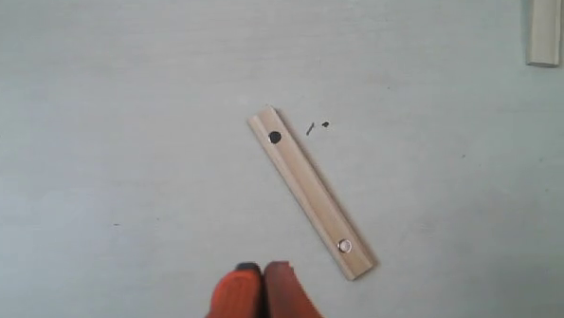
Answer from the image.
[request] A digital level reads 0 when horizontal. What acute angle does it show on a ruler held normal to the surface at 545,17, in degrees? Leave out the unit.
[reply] 81
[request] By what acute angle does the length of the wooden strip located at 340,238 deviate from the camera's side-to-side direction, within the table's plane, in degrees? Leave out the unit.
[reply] 57
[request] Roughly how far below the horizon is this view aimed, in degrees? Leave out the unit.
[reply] 77
